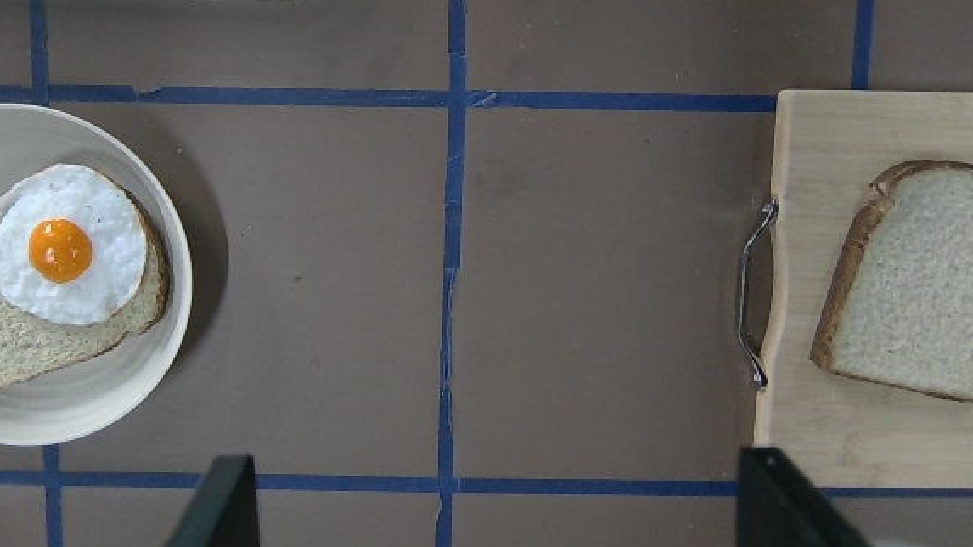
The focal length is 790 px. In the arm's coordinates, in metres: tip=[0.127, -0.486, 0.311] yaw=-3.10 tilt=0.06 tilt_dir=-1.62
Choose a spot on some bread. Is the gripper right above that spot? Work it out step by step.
Bread: pixel (895, 327)
Going straight down, the gripper lands at: (452, 254)
Error right in the picture ~ 0.256 m
Error up in the picture ~ -0.046 m
Picture right, in the arm's axes = (cos(yaw), sin(yaw)) = (cos(-3.10), sin(-3.10)) = (-0.999, -0.042)
Picture up, in the arm's axes = (-sin(yaw), cos(yaw)) = (0.042, -0.999)
Move = error right * picture right + error up * picture up = 0.256 * (-0.999, -0.042) + (-0.046) * (0.042, -0.999) = (-0.258, 0.035) m
Goal = tip + move = (0.127, -0.486) + (-0.258, 0.035) = (-0.131, -0.451) m
Length of the move = sqrt((-0.258)**2 + 0.035**2) = 0.260 m
Lined up (within 0.02 m)? 0.260 >= 0.02, so no
